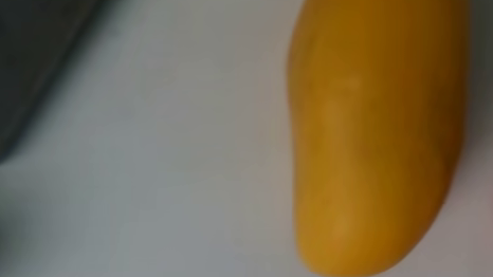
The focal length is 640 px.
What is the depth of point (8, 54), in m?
0.223
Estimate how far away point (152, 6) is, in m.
0.240
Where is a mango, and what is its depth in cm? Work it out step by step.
Pixel: (379, 103)
Edge pixels: (289, 106), (466, 106)
Apparent span = 466 - 289 = 177 px
True span: about 6.3 cm
Distance = focal length * true span / apparent span = 640 * 6.3 / 177 = 22.8 cm
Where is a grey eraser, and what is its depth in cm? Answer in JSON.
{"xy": [16, 28], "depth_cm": 22.2}
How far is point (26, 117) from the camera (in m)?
0.233
